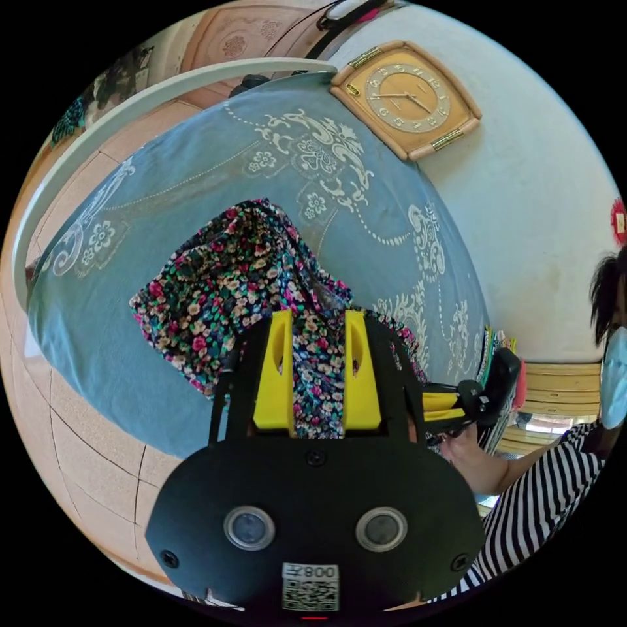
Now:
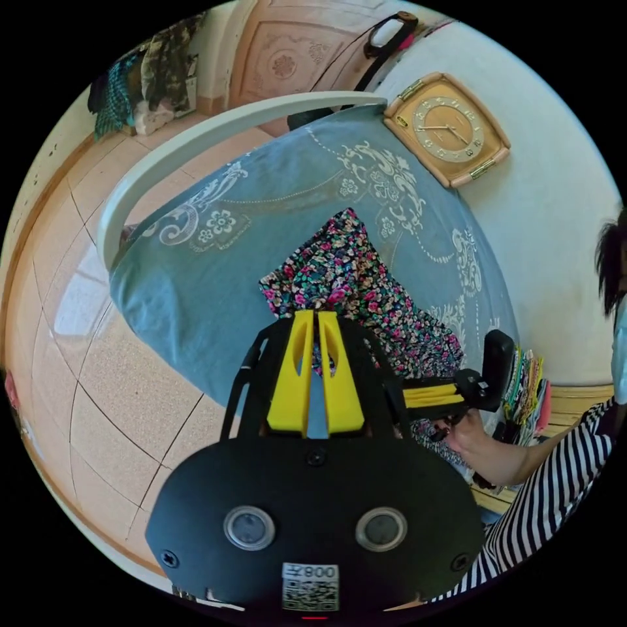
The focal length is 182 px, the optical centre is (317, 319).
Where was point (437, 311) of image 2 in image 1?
[386, 305]
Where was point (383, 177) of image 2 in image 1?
[316, 146]
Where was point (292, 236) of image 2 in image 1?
[176, 234]
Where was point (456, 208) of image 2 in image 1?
[415, 183]
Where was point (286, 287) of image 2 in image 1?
[153, 309]
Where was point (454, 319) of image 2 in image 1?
[410, 310]
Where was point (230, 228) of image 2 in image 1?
[109, 241]
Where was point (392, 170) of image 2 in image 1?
[332, 139]
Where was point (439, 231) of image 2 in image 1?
[391, 208]
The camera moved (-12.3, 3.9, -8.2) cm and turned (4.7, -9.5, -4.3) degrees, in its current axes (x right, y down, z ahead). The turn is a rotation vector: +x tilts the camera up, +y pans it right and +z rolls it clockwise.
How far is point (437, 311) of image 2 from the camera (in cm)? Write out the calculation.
In image 1: (386, 305)
Lens distortion: too large to triangulate
Depth by eye ≈ 51.5 cm
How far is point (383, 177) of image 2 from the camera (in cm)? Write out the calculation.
In image 1: (316, 146)
Lens distortion: too large to triangulate
Depth by eye ≈ 46.3 cm
